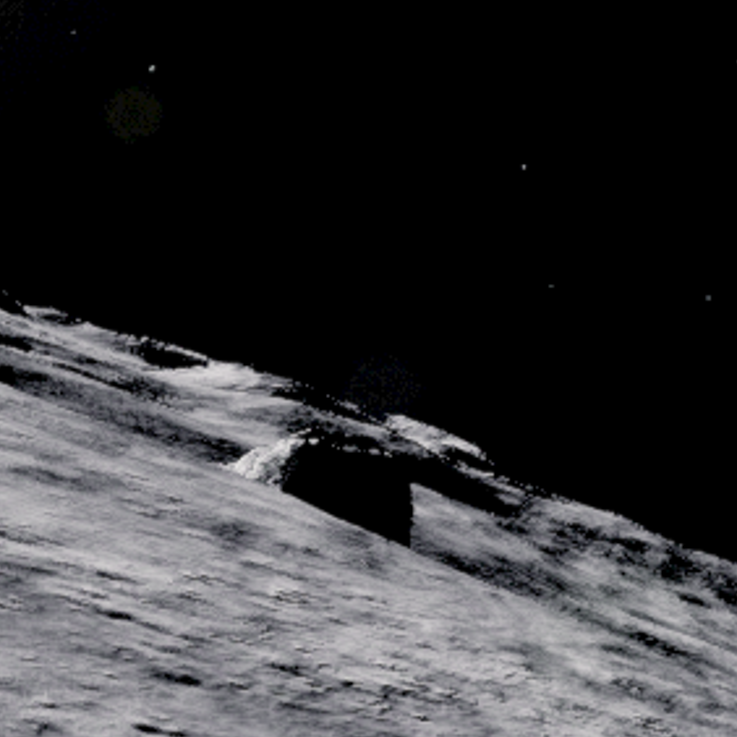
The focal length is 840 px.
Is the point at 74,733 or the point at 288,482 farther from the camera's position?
the point at 288,482

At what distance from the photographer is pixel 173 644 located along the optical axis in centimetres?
1657

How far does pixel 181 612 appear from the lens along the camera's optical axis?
1911 centimetres

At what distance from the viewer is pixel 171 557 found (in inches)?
974

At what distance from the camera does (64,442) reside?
4026cm

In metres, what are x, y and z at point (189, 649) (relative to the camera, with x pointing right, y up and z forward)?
(-3.56, -5.25, 16.67)

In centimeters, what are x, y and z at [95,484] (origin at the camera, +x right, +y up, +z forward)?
(-1082, -446, 3246)

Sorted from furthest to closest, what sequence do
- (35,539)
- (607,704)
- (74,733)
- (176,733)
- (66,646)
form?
(607,704) → (35,539) → (66,646) → (176,733) → (74,733)

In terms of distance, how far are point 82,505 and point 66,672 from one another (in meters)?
15.3

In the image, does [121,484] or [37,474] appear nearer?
[37,474]

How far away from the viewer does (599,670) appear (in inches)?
1377

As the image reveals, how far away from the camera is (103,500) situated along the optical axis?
29937 mm

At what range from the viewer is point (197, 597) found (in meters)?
21.2

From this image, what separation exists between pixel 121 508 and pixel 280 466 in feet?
108

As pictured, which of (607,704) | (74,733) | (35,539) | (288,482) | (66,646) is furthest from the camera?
(288,482)

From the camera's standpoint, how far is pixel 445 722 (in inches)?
759

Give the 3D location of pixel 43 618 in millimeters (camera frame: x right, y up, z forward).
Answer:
(-5783, -4309, 14787)

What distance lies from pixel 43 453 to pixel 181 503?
20.7 ft

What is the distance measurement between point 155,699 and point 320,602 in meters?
14.1

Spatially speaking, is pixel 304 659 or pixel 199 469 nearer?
pixel 304 659

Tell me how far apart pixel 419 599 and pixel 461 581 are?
10.9 m

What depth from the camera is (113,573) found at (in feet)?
65.7

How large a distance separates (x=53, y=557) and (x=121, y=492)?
14231 millimetres
